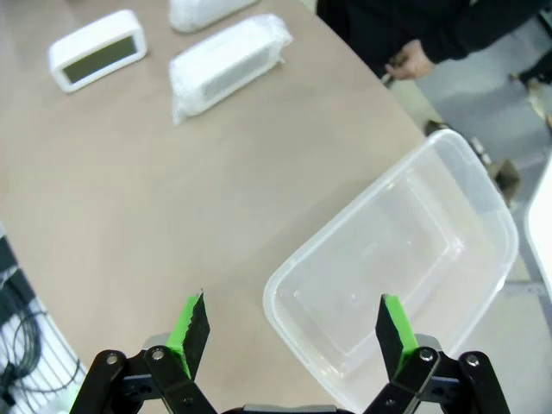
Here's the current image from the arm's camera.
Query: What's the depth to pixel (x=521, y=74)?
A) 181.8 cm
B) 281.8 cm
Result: A
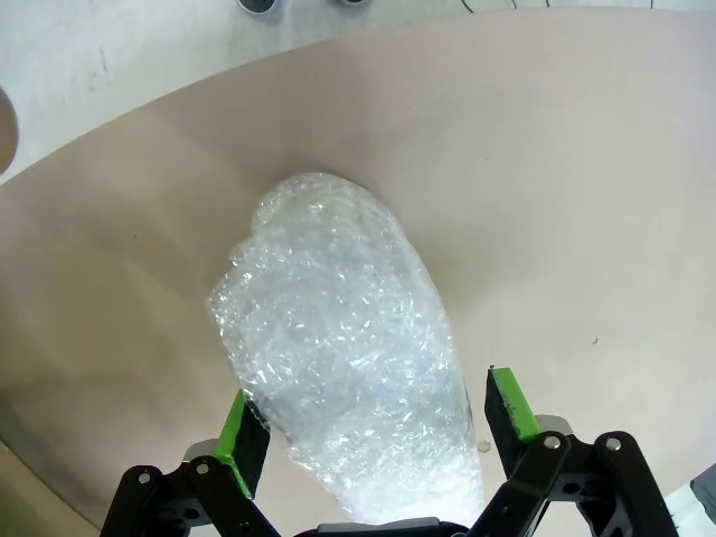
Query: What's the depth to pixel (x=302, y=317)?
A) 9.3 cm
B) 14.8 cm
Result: A
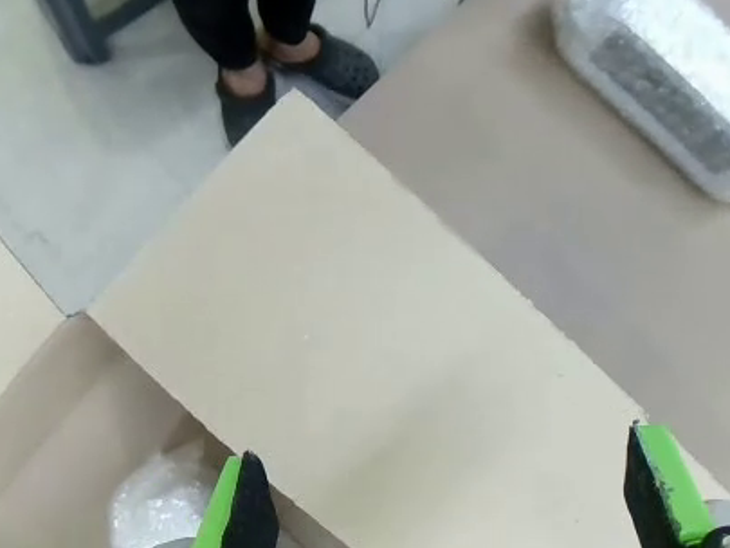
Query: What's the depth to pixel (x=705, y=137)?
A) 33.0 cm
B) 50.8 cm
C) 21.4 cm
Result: A
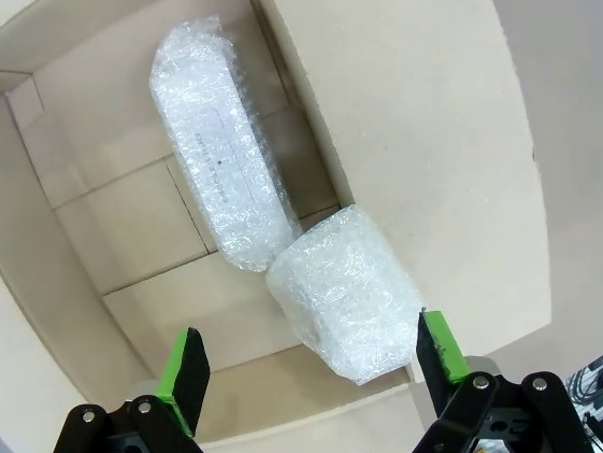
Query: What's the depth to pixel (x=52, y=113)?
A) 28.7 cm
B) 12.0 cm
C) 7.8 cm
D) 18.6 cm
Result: A
